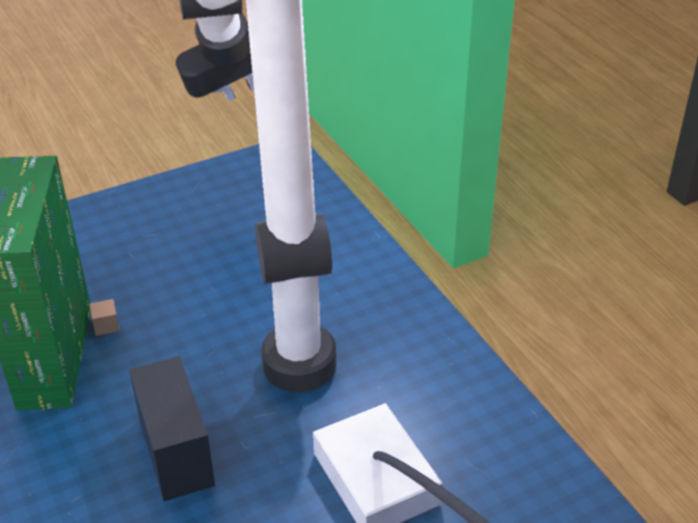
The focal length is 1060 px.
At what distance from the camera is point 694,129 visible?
244.1 cm

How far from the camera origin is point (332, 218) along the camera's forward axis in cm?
139.4

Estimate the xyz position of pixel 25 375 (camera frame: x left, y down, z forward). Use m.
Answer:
(0.335, 0.118, 1.112)

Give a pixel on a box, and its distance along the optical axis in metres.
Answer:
(31, 281), 1.029 metres

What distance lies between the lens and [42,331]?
1.073m

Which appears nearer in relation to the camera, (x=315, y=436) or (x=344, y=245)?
(x=315, y=436)

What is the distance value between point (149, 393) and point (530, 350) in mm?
1279

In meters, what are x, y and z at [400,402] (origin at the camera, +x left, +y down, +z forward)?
(-0.056, 0.152, 1.150)

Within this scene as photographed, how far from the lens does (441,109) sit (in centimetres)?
220.1

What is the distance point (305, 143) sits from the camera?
1.001 m

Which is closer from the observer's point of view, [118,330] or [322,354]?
[322,354]

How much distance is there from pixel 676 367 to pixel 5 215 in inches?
59.86

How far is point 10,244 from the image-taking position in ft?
3.323

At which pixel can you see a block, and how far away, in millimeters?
(172, 428), 1024 millimeters

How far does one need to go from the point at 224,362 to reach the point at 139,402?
0.539 feet

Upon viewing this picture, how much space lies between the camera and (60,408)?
1147mm

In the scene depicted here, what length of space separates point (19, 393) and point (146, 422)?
18.3 centimetres

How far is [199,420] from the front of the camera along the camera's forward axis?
1.030 m
